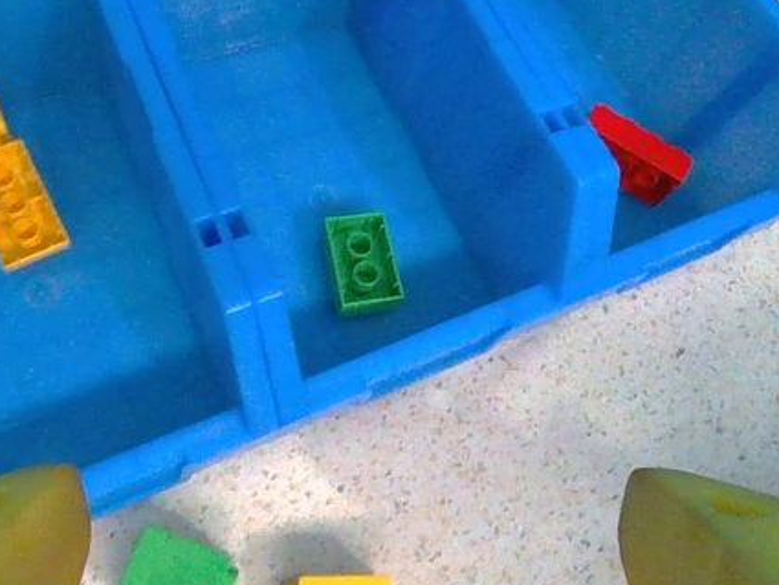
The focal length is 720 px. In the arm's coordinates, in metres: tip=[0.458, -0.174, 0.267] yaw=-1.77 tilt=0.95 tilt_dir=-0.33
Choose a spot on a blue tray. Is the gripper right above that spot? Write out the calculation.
Blue tray: pixel (241, 338)
Going straight down, the gripper lands at: (249, 574)
Gap right in the picture ≈ -0.013 m
Gap up in the picture ≈ 0.074 m
Picture right, in the arm's axes = (cos(yaw), sin(yaw)) = (cos(-1.77), sin(-1.77)) = (-0.198, -0.980)
Picture up, in the arm's axes = (-sin(yaw), cos(yaw)) = (0.980, -0.198)
Move = gap right × picture right + gap up × picture up = -0.013 × (-0.198, -0.980) + 0.074 × (0.980, -0.198) = (0.075, -0.002) m
New position = tip + move = (0.458, -0.174) + (0.075, -0.002) = (0.533, -0.176) m
Length of the move = √(0.075² + (-0.002)²) = 0.075 m
Lined up (within 0.02 m)? 0.075 ≥ 0.02, so no
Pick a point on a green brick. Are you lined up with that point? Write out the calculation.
Green brick: pixel (363, 261)
Going straight down, the gripper lands at: (249, 574)
Gap right in the picture ≈ 0.047 m
Gap up in the picture ≈ 0.144 m
Picture right, in the arm's axes = (cos(yaw), sin(yaw)) = (cos(-1.77), sin(-1.77)) = (-0.198, -0.980)
Picture up, in the arm's axes = (-sin(yaw), cos(yaw)) = (0.980, -0.198)
Move = gap right × picture right + gap up × picture up = 0.047 × (-0.198, -0.980) + 0.144 × (0.980, -0.198) = (0.132, -0.075) m
New position = tip + move = (0.458, -0.174) + (0.132, -0.075) = (0.590, -0.249) m
Length of the move = √(0.132² + (-0.075)²) = 0.152 m
Lined up (within 0.02 m)? 0.152 ≥ 0.02, so no
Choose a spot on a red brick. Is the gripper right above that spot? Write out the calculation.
Red brick: pixel (640, 153)
Going straight down, the gripper lands at: (249, 574)
Gap right in the picture ≈ 0.204 m
Gap up in the picture ≈ 0.218 m
Picture right, in the arm's axes = (cos(yaw), sin(yaw)) = (cos(-1.77), sin(-1.77)) = (-0.198, -0.980)
Picture up, in the arm's axes = (-sin(yaw), cos(yaw)) = (0.980, -0.198)
Move = gap right × picture right + gap up × picture up = 0.204 × (-0.198, -0.980) + 0.218 × (0.980, -0.198) = (0.173, -0.243) m
New position = tip + move = (0.458, -0.174) + (0.173, -0.243) = (0.631, -0.417) m
Length of the move = √(0.173² + (-0.243)²) = 0.298 m
Lined up (within 0.02 m)? 0.298 ≥ 0.02, so no
